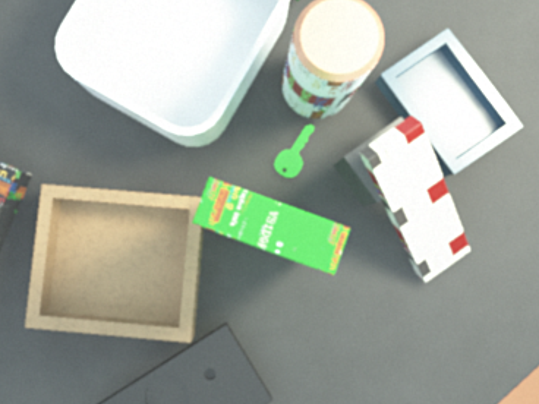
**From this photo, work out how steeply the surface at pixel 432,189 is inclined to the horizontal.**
43 deg

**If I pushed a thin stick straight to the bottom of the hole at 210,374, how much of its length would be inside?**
0.2 inches

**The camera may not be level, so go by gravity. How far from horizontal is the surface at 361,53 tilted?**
0 deg

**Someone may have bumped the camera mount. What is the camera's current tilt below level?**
87 deg

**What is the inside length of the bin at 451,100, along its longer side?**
2.9 inches

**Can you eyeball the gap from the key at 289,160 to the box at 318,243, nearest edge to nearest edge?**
1.2 inches

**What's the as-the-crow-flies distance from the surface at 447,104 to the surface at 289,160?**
5.0 inches

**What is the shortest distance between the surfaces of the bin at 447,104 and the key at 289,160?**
2.3 inches

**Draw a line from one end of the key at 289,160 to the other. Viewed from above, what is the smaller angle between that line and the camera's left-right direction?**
58 deg

